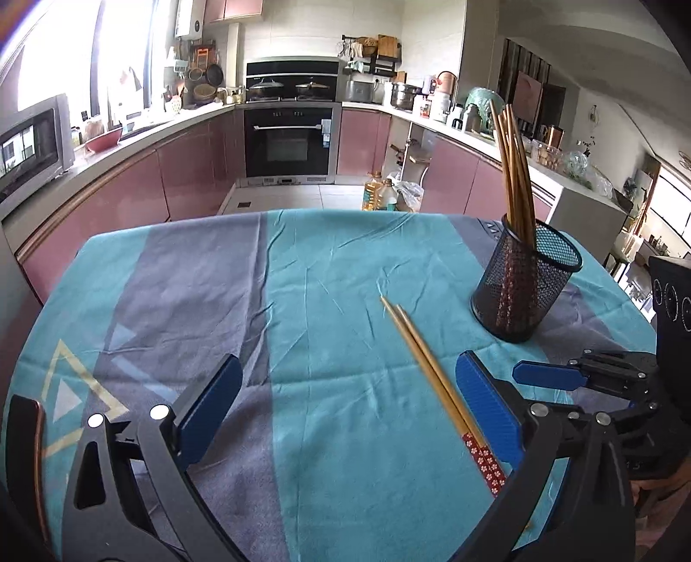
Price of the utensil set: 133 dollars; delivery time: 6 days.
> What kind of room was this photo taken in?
It was taken in a kitchen.
> How far is the oven at pixel (290, 138) from me, looking through this camera in inches? Round it. Digits only.
78
> What's the depth of the blue-green tablecloth at pixel (328, 281) in this frame in inches? Round it. Digits only.
10
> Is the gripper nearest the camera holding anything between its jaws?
No, its jaws are open and it does not appear to be holding anything.
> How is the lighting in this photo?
Bright, with overexposed windows
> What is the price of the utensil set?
The utensil set costs 133 dollars.
